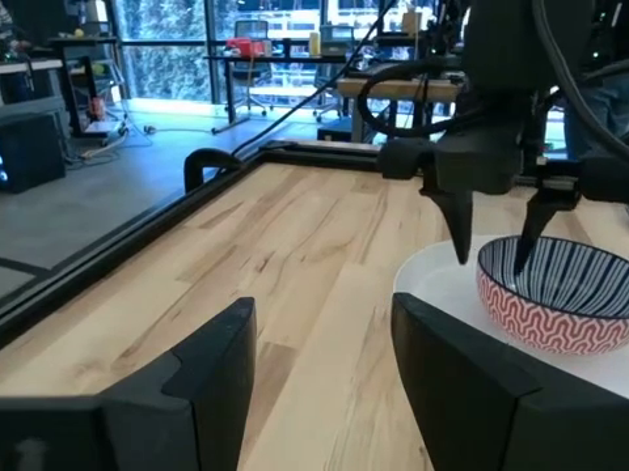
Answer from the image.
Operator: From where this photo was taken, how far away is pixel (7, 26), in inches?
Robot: 119.5 in
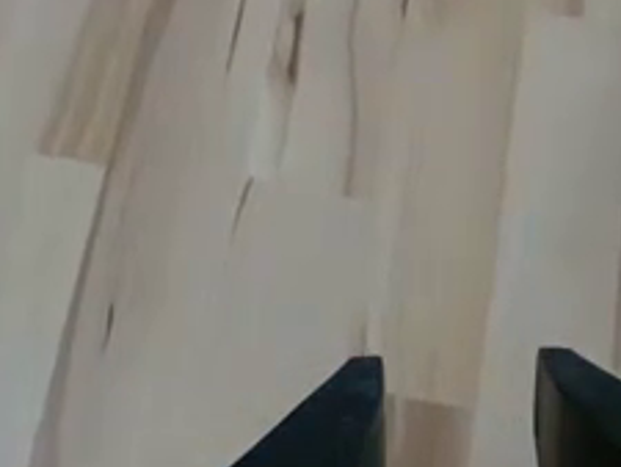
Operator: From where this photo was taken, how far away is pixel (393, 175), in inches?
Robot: 11.9 in
